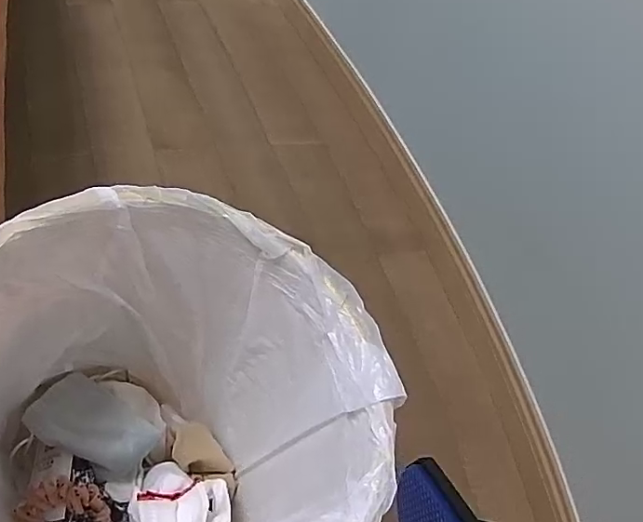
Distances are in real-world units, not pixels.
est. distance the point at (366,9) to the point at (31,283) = 1137 millimetres.
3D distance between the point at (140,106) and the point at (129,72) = 128 millimetres.
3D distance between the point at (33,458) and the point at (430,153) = 945 millimetres.
